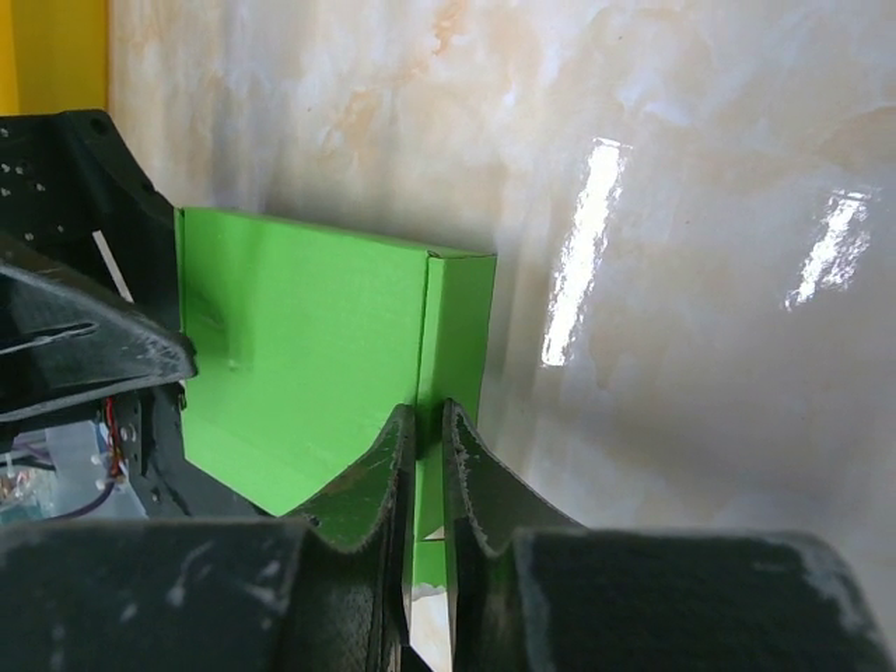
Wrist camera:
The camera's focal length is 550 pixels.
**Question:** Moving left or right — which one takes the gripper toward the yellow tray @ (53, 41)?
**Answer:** left

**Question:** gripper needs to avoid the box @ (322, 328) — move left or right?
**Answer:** right

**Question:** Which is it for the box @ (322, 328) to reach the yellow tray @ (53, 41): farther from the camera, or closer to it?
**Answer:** farther

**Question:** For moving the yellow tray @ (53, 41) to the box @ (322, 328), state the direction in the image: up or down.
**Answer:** down

